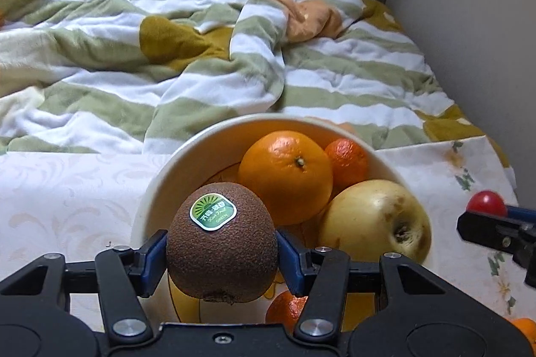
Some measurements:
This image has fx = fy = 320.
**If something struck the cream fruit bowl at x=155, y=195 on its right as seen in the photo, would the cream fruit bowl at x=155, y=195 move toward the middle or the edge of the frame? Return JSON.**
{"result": "the edge"}

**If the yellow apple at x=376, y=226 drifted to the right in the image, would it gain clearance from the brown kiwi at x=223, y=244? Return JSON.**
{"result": "yes"}

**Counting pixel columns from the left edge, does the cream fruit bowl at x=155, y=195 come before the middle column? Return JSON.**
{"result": "yes"}

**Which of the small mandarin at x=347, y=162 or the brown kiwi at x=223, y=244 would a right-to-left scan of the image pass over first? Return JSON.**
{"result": "the small mandarin"}

